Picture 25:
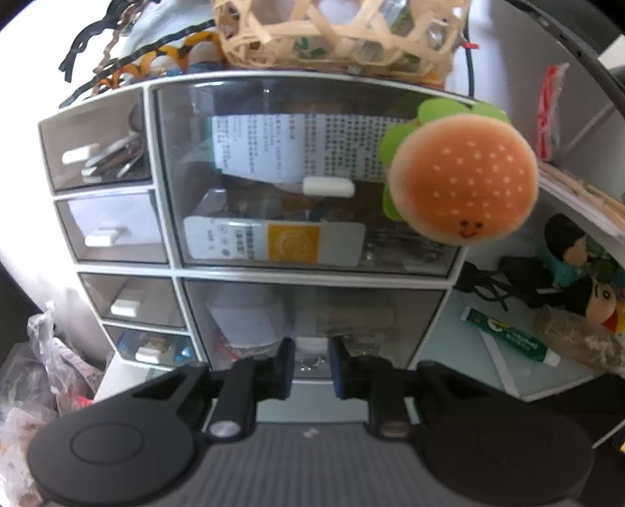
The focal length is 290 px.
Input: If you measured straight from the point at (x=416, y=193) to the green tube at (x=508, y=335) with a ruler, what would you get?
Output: about 0.214 meters
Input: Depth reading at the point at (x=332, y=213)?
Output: about 0.116 meters
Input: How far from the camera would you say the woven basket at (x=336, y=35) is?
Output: about 0.058 meters
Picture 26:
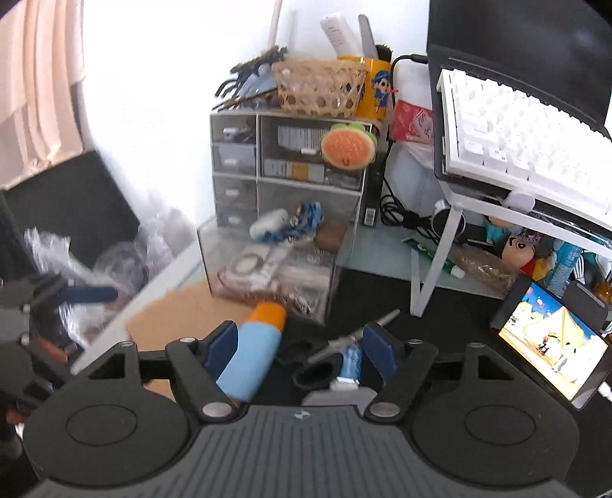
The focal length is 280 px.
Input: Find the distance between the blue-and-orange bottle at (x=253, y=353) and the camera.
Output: about 0.221 meters
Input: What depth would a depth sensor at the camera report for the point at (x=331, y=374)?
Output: about 0.213 meters
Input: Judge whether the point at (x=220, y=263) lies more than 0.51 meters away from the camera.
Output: no
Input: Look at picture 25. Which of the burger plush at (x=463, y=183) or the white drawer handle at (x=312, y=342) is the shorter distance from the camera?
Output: the burger plush
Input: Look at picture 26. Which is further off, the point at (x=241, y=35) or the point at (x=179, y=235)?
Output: the point at (x=179, y=235)
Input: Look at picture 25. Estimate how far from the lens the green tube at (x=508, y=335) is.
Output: about 0.213 meters
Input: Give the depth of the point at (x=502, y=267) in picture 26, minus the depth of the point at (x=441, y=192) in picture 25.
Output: 0.249 meters
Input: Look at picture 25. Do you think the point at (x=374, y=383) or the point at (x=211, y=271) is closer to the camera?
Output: the point at (x=374, y=383)
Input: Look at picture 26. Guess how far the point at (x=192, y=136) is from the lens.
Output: about 0.523 meters
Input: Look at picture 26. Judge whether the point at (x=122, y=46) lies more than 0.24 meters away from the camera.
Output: yes
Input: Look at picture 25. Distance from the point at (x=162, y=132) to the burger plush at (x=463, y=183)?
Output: about 0.111 meters
